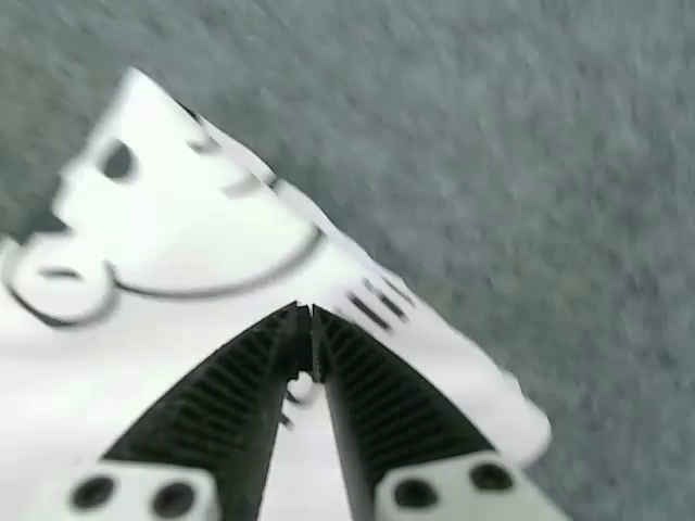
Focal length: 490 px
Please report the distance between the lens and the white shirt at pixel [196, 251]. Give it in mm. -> Depth: 164 mm.
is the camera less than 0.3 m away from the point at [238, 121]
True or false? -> true
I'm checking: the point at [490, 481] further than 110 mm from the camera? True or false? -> false
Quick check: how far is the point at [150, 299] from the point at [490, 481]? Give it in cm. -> Straight line: 11.9 cm.
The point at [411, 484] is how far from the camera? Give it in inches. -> It's 3.0 in away.
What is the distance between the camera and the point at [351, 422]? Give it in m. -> Its depth is about 0.096 m.
